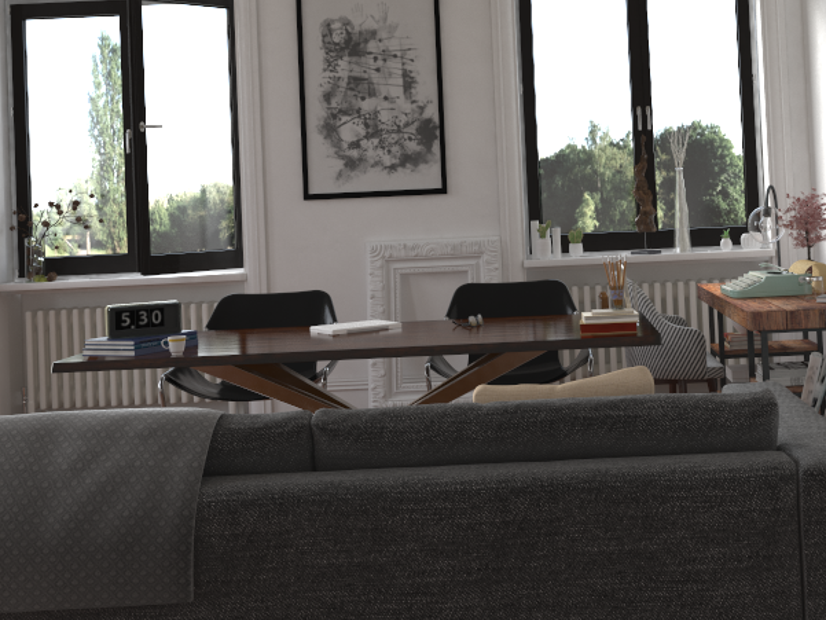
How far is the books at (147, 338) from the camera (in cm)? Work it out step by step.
Edge pixels: (85, 343), (196, 334)
Physical size: about 43.4 cm
Size in pixels = sqrt((196 - 85)^2 + (343 - 334)^2) = 111 px
Focal length: about 1220 px
Depth = focal length * physical size / size in pixels = 1220 * 43.4 / 111 = 477.0 cm
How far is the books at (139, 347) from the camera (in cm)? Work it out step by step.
Edge pixels: (83, 350), (197, 343)
Physical size: about 44.8 cm
Size in pixels = sqrt((197 - 83)^2 + (350 - 343)^2) = 114 px
Depth = focal length * physical size / size in pixels = 1220 * 44.8 / 114 = 479.4 cm
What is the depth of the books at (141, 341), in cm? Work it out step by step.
Edge pixels: (85, 346), (197, 336)
Physical size: about 43.7 cm
Size in pixels = sqrt((197 - 85)^2 + (346 - 336)^2) = 112 px
Depth = focal length * physical size / size in pixels = 1220 * 43.7 / 112 = 476.0 cm
